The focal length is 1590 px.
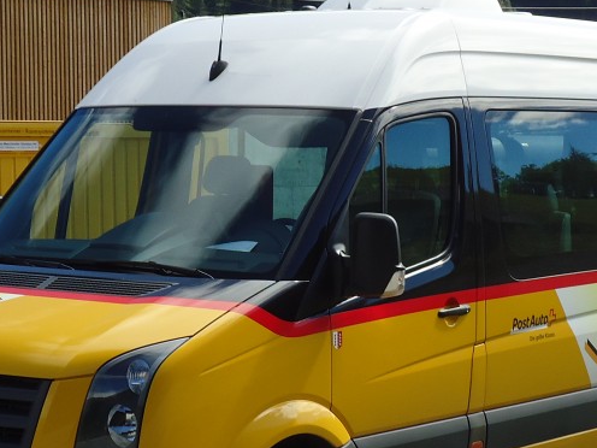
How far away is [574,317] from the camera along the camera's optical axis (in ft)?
25.8

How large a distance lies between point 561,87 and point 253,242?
236 centimetres

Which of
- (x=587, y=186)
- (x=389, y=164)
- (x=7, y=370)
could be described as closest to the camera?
(x=7, y=370)

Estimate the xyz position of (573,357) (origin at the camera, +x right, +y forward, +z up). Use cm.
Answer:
(137, 786, -66)

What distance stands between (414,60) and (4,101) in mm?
29058

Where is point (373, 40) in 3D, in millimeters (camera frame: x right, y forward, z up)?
(332, 7002, 809)

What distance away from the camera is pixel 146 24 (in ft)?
124

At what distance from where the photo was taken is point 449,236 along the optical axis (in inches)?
279

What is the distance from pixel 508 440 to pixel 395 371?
0.99 metres

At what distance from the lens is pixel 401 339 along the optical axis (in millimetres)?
6713

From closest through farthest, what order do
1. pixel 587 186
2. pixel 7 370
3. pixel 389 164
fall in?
pixel 7 370 → pixel 389 164 → pixel 587 186

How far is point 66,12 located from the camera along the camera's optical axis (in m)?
36.2

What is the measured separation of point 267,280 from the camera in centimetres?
625

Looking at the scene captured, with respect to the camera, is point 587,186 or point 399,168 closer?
point 399,168

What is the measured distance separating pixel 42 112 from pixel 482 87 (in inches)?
1166

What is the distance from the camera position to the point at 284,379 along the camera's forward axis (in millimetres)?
6147

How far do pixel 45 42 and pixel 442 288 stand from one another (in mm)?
29899

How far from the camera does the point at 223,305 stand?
603 centimetres

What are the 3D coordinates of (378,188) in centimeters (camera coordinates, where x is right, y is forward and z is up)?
(34, 672, 15)

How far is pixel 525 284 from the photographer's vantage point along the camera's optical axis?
24.6 ft

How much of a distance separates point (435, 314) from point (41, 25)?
29.9 m

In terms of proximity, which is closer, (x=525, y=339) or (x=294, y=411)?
(x=294, y=411)

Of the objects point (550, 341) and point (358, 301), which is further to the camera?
point (550, 341)
